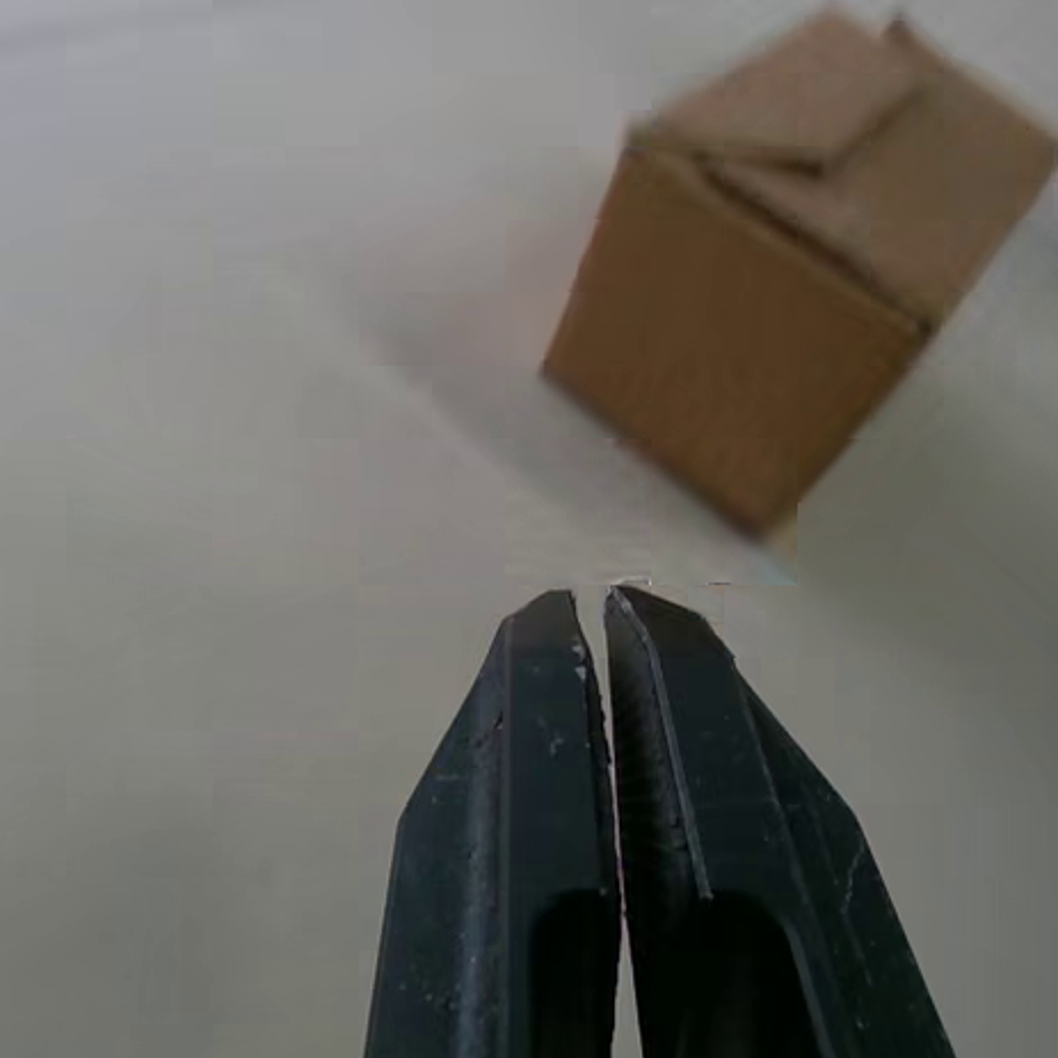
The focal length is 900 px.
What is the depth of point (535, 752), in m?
0.066
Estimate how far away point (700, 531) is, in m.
0.202
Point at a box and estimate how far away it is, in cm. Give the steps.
Position in the image: (796, 222)
Opposite edges: (631, 129), (919, 346)
Span in the image = √((919 − 631)² + (346 − 129)²) = 361 px
Physical span ≈ 6.8 cm
Distance = focal length × physical span / span in the image = 900 × 6.8 / 361 = 17.0 cm
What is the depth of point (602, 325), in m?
0.195
